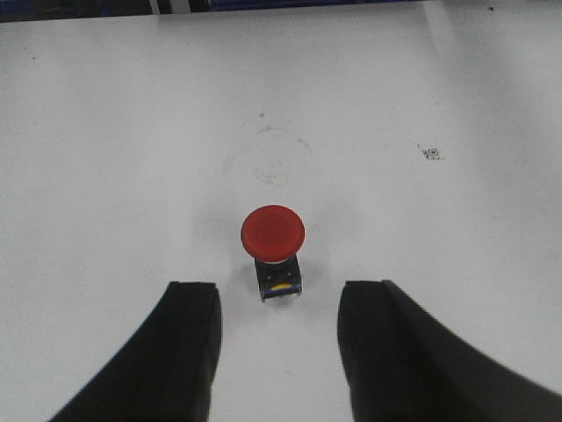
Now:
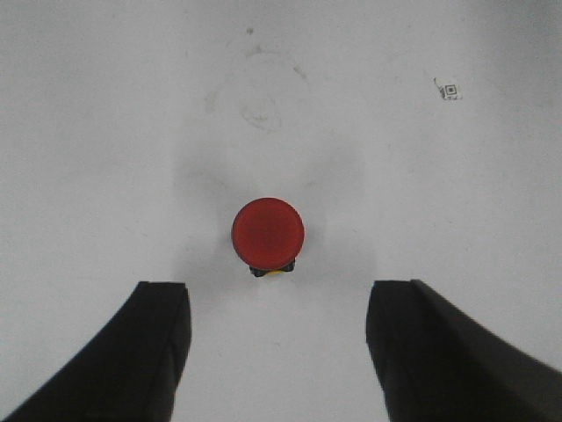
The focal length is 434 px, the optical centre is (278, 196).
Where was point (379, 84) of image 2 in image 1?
[371, 150]
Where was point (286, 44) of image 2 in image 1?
[291, 123]
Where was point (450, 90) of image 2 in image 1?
[433, 152]
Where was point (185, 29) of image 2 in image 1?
[211, 116]
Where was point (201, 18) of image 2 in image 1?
[223, 108]
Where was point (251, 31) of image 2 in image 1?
[263, 115]
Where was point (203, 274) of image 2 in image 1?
hidden
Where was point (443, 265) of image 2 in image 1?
[445, 296]
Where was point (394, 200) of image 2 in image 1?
[392, 239]
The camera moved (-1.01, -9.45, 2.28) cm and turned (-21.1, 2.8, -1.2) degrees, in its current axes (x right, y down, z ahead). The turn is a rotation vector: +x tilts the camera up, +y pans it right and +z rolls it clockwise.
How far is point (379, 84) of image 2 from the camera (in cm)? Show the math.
Match in image 1: (371, 150)
Lens distortion: small
With the camera's turn undone = (371, 150) rotated by (21.1, -2.8, 1.2) degrees = (361, -23)
Shift in y = -23 - 84 = -107 px
Pixels from centre = -23 - 196 = -219 px
Depth = (focal length · move down - pixels from centre · move ahead) / shift = (434 · (-9.45) - (-219) · 2.28) / (-107) = (-4101.3 - (-499.32)) / (-107) = -3601.98 / (-107) = 33.7 cm
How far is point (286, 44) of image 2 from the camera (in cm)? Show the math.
Match in image 1: (291, 123)
Lens distortion: small
With the camera's turn undone = (291, 123) rotated by (21.1, -2.8, 1.2) degrees = (273, -61)
Shift in y = -61 - 44 = -105 px
Pixels from centre = -61 - 196 = -257 px
Depth = (focal length · move down - pixels from centre · move ahead) / shift = (434 · (-9.45) - (-257) · 2.28) / (-105) = (-4101.3 - (-585.96)) / (-105) = -3515.34 / (-105) = 33.5 cm
